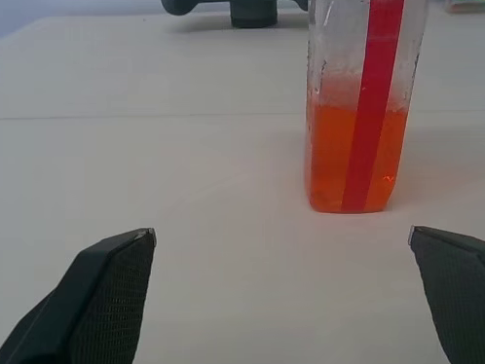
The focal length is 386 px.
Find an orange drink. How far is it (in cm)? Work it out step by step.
Pixel: (329, 155)
Edge pixels: (307, 90), (411, 92)
Apparent size = sqrt((411 - 307)^2 + (92 - 90)^2) = 104 px
Actual size ≈ 4.4 cm
Distance from the camera = focal length * actual size / apparent size = 386 * 4.4 / 104 = 16.3 cm
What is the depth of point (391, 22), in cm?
14.4
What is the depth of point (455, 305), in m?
0.08
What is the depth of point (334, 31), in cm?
14.9
